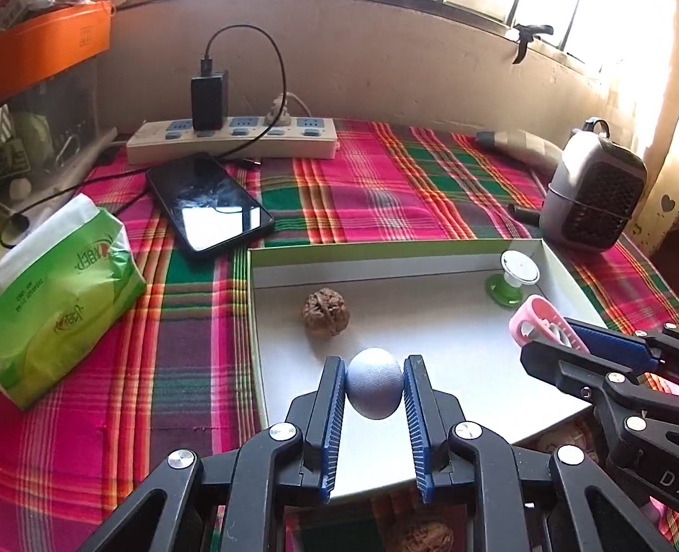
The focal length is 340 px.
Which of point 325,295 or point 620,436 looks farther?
point 325,295

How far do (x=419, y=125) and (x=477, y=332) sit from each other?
433mm

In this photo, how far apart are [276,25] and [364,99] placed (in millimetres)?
185

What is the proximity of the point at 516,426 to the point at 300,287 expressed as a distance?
0.547 ft

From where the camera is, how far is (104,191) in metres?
0.289

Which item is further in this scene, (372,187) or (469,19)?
(469,19)

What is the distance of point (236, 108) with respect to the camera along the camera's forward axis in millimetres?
455

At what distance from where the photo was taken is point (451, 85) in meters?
0.479

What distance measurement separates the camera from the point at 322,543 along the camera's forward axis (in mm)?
121

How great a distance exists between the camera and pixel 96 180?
302mm

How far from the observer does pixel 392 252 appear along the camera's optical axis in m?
0.226

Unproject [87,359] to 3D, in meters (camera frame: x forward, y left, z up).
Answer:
(0.167, 0.163, -0.051)

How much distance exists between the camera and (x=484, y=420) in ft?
0.566

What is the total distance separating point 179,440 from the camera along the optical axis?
148 millimetres

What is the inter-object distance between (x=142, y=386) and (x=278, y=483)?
0.466 feet

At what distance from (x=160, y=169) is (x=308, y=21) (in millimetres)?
298

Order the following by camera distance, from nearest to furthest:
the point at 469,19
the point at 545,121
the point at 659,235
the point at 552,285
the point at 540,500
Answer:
the point at 540,500 < the point at 552,285 < the point at 469,19 < the point at 545,121 < the point at 659,235

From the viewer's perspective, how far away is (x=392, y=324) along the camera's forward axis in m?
0.216

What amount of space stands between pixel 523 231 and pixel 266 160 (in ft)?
0.948

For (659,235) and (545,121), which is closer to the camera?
(545,121)

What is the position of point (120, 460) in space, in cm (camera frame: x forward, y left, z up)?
(13.1, 11.9, -9.5)

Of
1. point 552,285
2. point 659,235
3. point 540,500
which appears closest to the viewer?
point 540,500

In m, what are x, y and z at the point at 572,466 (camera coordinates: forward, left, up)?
(0.054, -0.051, -0.044)
